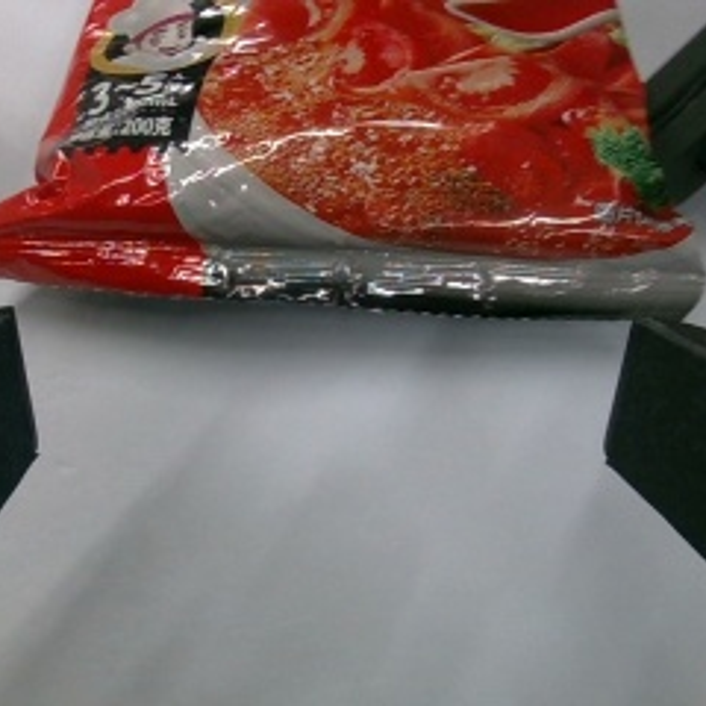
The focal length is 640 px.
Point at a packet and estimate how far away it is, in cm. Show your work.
Location: (357, 154)
Edges: (39, 158), (651, 158)
Apparent size = 651 − 39 = 612 px
Real size ≈ 12.7 cm
Depth = focal length × real size / apparent size = 640 × 12.7 / 612 = 13.3 cm
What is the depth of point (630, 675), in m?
0.115
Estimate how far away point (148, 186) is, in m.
0.129
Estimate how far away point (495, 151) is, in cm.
12.6
